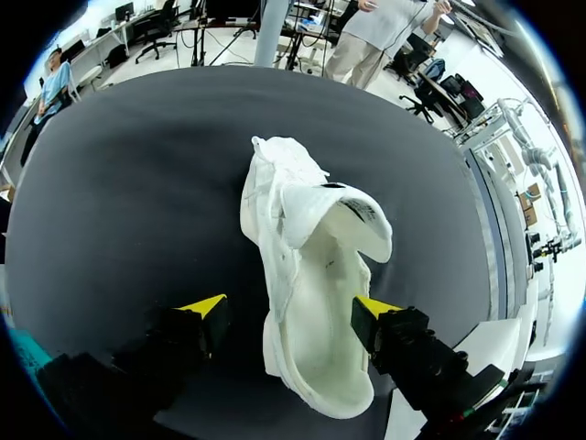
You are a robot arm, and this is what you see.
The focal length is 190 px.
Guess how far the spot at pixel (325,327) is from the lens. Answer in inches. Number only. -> 6.7
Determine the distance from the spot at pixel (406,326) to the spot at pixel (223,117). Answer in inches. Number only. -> 13.4
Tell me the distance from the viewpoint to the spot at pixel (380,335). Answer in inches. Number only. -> 2.8
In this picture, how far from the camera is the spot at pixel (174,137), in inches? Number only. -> 9.3
